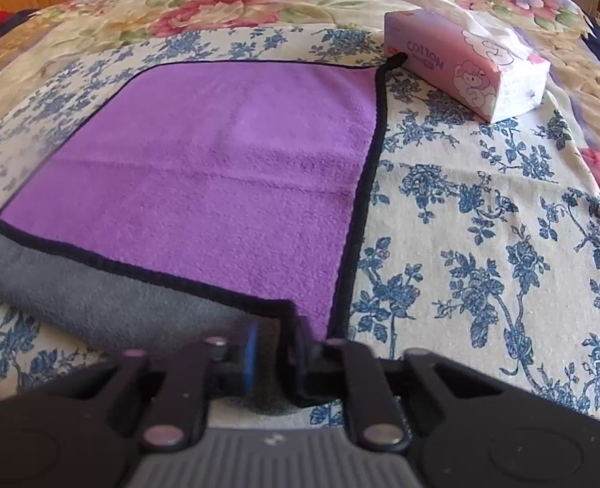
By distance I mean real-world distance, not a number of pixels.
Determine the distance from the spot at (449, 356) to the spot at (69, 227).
10.0 in
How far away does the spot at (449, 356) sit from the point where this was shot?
6.6 in
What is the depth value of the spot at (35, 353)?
6.8 in
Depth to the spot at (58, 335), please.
7.1 in
